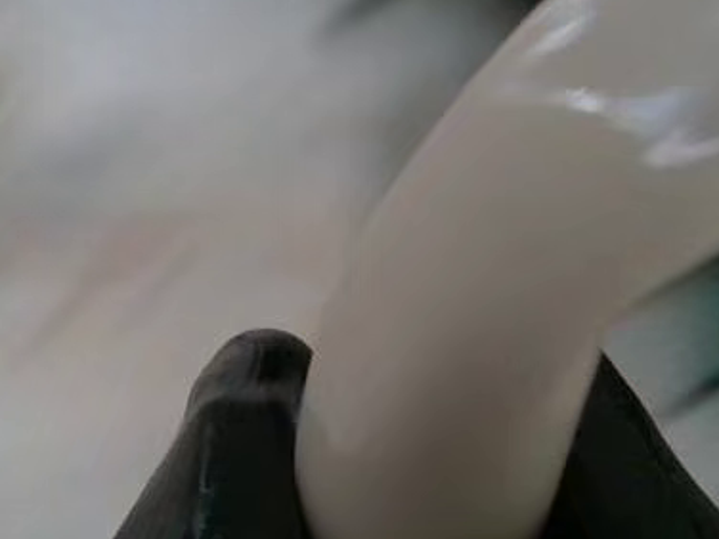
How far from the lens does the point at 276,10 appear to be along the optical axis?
91.2 cm

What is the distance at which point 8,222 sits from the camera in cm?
73.0

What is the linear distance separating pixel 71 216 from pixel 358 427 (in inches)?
29.61

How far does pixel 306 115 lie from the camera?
88.6 cm

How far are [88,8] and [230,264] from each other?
315mm

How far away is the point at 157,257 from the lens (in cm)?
76.9

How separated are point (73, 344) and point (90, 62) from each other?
30.0 centimetres

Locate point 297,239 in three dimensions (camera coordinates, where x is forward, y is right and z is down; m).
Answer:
(0.835, -0.068, -0.032)

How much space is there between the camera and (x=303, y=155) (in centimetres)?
86.9

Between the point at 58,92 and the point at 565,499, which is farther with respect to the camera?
the point at 58,92

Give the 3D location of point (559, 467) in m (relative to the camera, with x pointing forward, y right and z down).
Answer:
(0.061, 0.015, 0.015)

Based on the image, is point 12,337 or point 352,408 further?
point 12,337

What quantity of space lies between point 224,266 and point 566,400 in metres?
0.752

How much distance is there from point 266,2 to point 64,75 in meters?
0.257

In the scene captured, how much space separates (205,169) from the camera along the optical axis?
81.4 cm

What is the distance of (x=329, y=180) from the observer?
874mm

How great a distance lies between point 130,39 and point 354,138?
270mm

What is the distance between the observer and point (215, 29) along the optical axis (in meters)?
0.869

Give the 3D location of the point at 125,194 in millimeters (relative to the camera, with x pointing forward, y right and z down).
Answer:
(773, -239, -78)

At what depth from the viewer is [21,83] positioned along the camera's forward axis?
766mm
